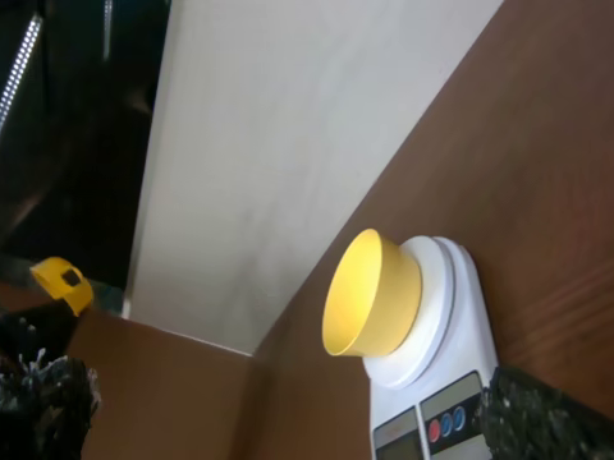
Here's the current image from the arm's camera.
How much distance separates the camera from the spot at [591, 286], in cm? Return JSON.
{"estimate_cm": 25.1}
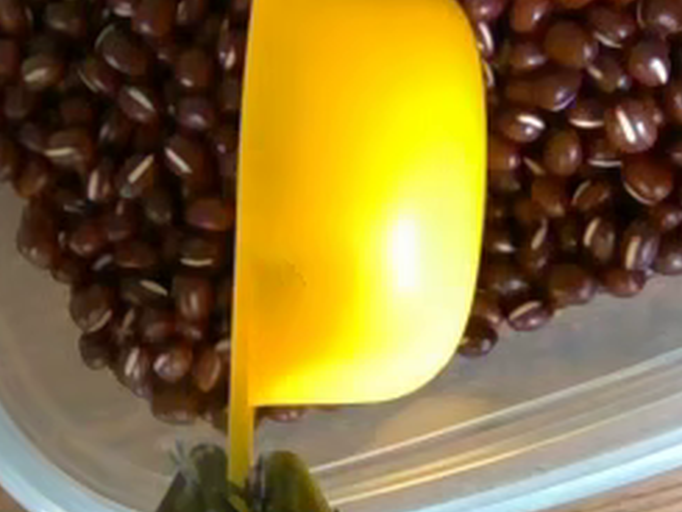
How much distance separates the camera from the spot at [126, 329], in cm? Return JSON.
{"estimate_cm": 14.3}
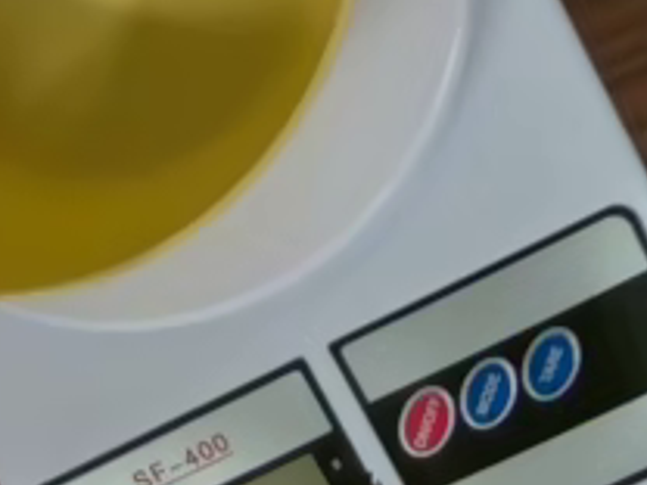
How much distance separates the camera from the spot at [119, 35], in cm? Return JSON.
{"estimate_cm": 19.3}
